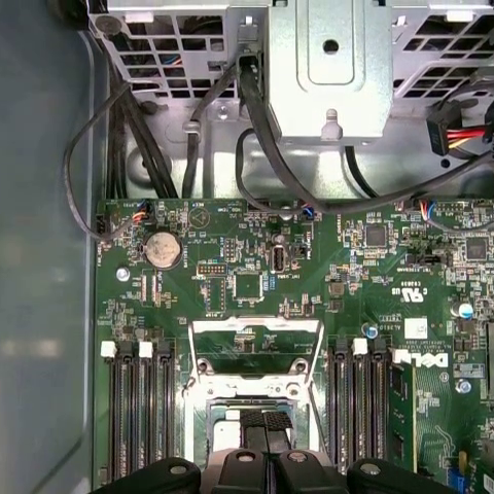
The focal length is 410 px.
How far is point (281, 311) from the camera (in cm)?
23.4
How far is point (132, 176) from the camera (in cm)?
25.6
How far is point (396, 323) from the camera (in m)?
0.233
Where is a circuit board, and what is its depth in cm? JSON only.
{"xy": [386, 301], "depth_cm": 23.3}
